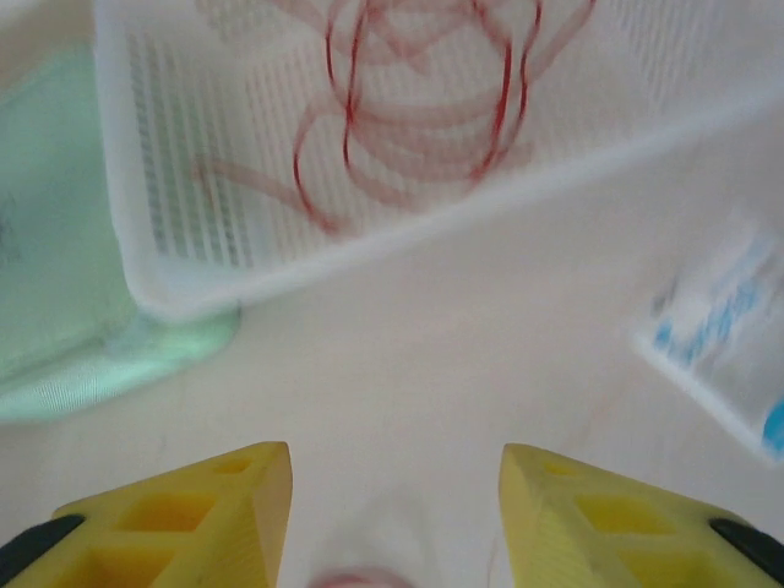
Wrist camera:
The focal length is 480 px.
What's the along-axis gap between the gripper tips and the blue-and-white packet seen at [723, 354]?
15 cm
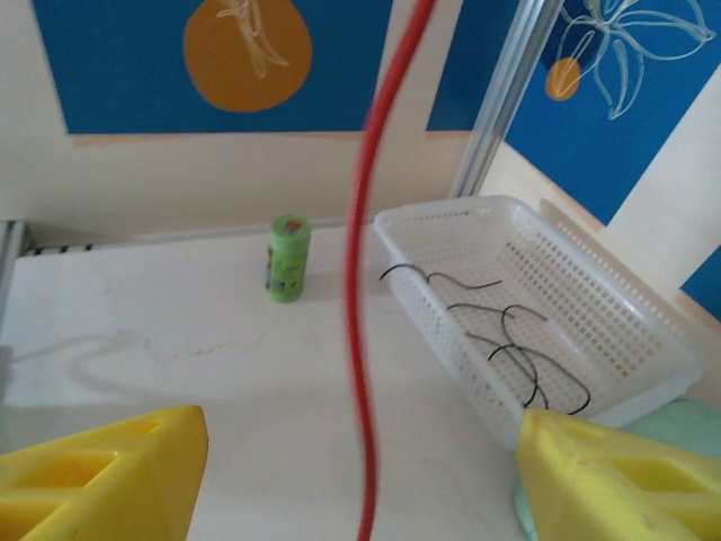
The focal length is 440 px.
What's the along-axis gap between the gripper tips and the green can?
41 cm
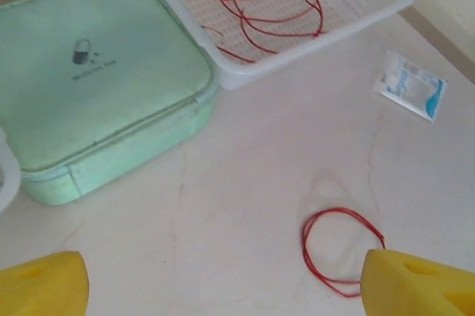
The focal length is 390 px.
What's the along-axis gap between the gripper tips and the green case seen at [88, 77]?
34 cm
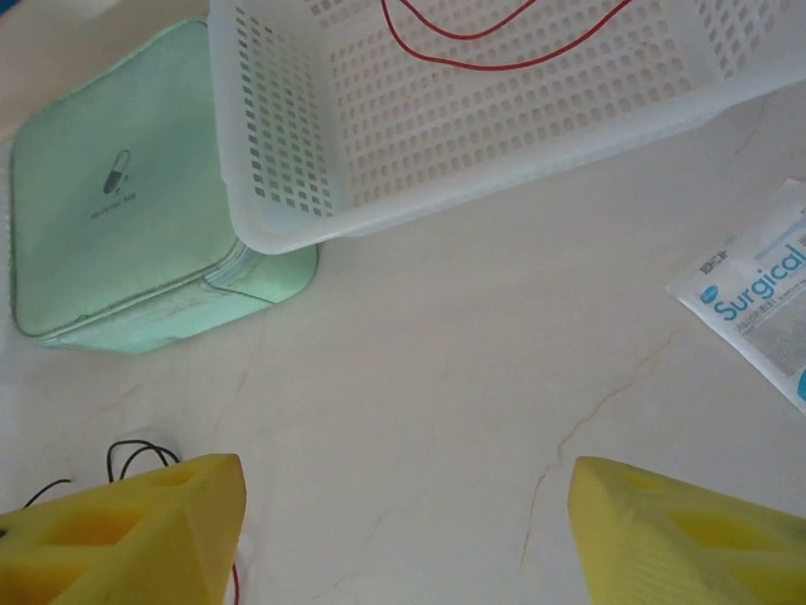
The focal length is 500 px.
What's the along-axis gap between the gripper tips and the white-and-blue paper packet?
20 cm
